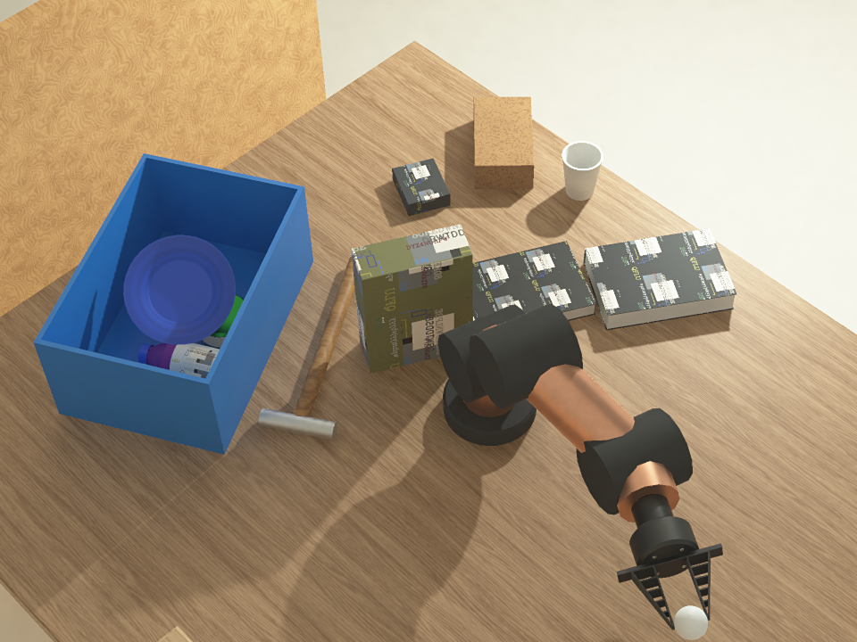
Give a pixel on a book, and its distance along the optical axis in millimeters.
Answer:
(659, 279), 2342 millimeters

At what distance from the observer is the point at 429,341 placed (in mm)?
2268

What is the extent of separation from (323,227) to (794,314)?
2.455 feet

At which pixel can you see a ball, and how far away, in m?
(691,622), 1.805 m

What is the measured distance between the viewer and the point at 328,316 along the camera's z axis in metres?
2.330

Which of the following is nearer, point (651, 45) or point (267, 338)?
point (267, 338)

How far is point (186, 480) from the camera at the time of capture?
2178 millimetres

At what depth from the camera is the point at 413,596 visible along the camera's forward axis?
205.5 centimetres

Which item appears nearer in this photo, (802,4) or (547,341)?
(547,341)

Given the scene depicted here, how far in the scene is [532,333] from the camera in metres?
1.965

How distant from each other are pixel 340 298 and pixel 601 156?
47.8 cm

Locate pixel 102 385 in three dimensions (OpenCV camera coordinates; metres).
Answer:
(-0.456, 0.091, 2.157)

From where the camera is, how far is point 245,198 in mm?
2346

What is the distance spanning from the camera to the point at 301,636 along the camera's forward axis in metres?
2.022

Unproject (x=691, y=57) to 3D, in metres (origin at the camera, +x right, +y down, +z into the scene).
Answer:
(0.616, -0.618, 3.613)

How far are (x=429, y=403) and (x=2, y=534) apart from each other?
0.628 meters

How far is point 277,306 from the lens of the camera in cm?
229.4

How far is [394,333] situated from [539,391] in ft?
1.084

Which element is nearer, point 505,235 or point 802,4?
point 505,235
